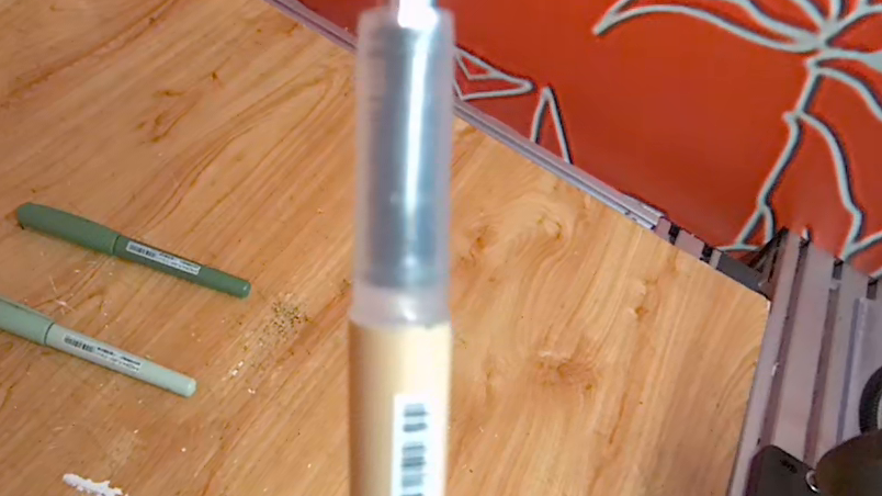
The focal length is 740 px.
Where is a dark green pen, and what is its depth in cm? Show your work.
Position in the image: (38, 217)
Opposite edges: (16, 210), (249, 287)
Size in the image = sqrt((249 - 16)^2 + (287 - 210)^2) = 245 px
Real size ≈ 14.1 cm
Depth = focal length * real size / size in the image = 740 * 14.1 / 245 = 42.6 cm
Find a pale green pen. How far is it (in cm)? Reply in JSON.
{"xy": [17, 318], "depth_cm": 38.5}
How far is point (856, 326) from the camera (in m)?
0.561
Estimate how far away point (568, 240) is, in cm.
53.4
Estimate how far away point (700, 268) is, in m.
0.549
